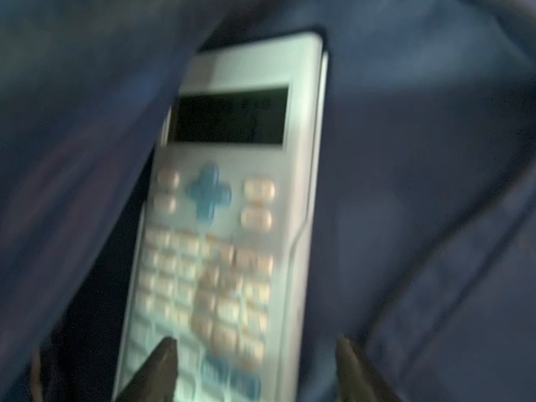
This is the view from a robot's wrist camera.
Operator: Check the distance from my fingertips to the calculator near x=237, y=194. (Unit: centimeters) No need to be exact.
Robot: 4
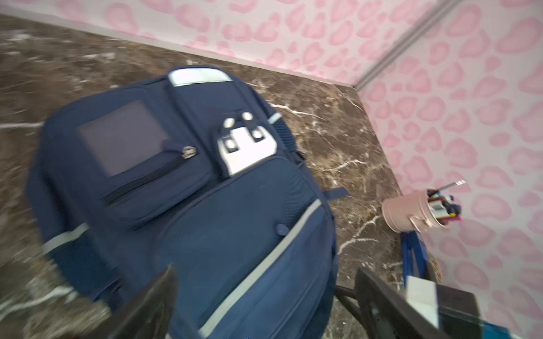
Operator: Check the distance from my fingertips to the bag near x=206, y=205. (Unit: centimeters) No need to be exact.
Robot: 15
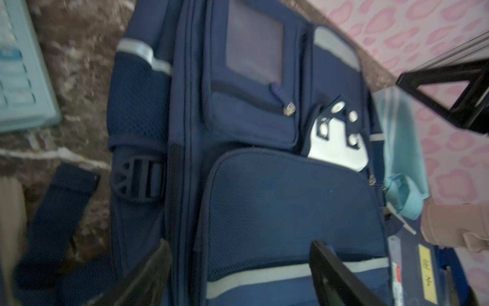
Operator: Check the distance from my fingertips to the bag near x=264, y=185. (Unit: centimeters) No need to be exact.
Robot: 7
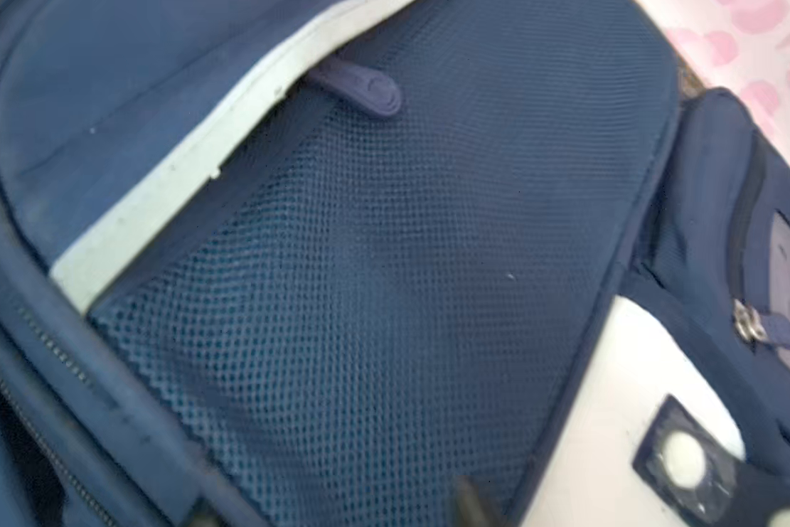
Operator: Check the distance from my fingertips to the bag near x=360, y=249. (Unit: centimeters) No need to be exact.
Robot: 5
